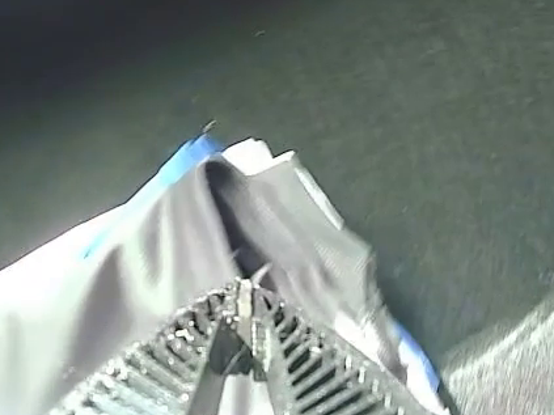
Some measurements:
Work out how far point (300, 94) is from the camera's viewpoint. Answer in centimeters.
about 29.7 cm
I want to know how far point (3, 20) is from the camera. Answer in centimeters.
about 30.8 cm
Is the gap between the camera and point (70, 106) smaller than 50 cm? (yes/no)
yes
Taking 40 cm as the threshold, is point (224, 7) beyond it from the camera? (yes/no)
no
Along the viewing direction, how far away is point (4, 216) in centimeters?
about 28.2 cm
